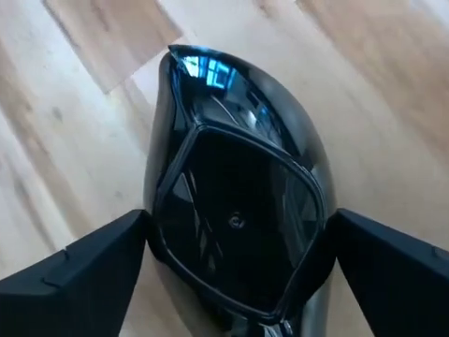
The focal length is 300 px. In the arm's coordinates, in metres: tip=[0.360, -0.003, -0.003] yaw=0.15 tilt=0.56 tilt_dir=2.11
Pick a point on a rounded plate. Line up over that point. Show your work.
Rounded plate: pixel (236, 178)
Going straight down, the gripper lands at: (243, 220)
Error right in the image ~ 0.001 m
Error up in the image ~ 0.013 m
Image right, in the arm's axes = (cos(yaw), sin(yaw)) = (cos(0.15), sin(0.15)) = (0.989, 0.149)
Image up, in the arm's axes = (-sin(yaw), cos(yaw)) = (-0.149, 0.989)
Move = error right * image right + error up * image up = 0.001 * (0.989, 0.149) + 0.013 * (-0.149, 0.989) = (-0.001, 0.013) m
New position = tip + move = (0.360, -0.003) + (-0.001, 0.013) = (0.359, 0.010) m
Length of the move = sqrt((-0.001)**2 + 0.013**2) = 0.013 m
Lined up already (within 0.02 m)? 0.013 < 0.02, so yes
